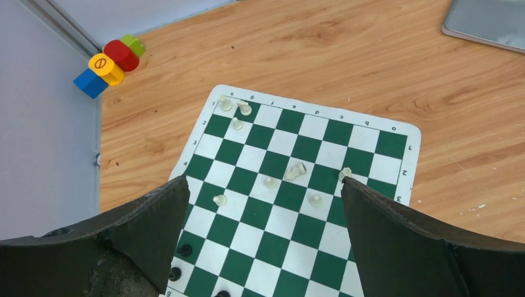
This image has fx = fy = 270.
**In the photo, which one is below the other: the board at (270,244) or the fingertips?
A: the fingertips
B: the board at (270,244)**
B

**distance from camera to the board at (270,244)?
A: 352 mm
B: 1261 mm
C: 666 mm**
A

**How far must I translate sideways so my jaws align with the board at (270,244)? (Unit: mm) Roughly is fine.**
6 mm to the right.

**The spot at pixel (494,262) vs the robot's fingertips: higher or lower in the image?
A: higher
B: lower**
B

